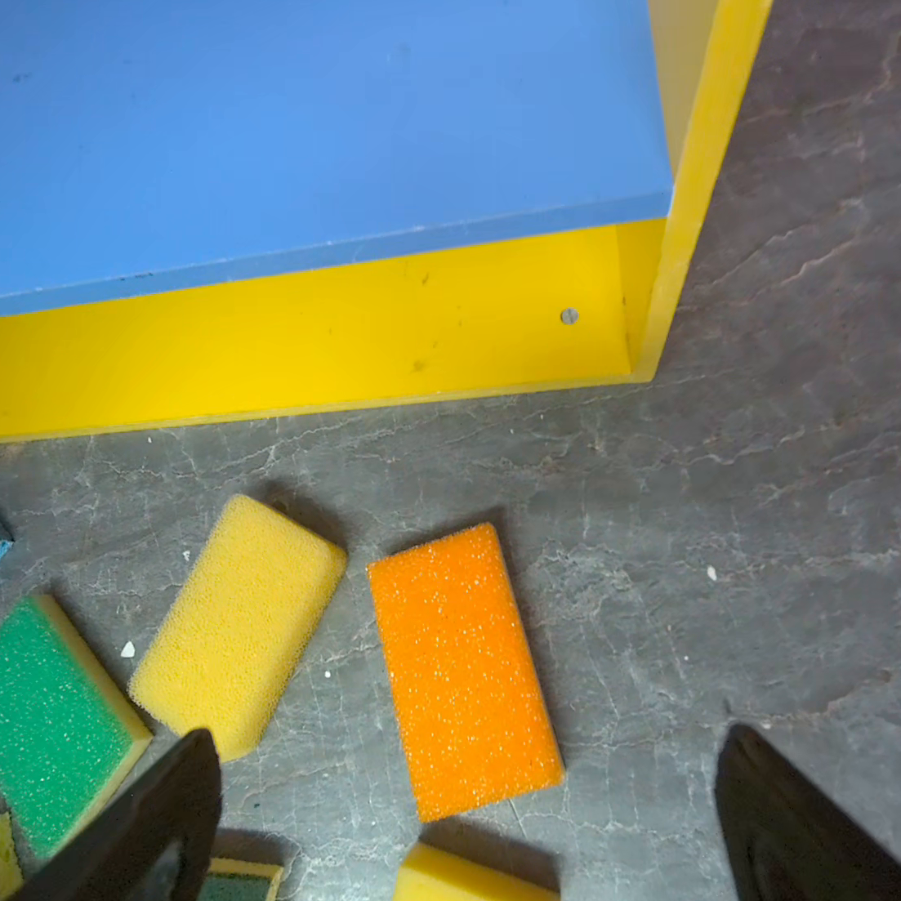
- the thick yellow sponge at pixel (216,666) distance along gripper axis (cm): 14.4
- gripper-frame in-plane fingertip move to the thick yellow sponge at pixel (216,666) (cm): 12.6 to the left, 12.9 down
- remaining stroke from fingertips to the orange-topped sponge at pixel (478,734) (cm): 11.2
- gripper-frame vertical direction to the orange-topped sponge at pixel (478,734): down
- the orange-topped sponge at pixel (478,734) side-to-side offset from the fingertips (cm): 0.7 to the right
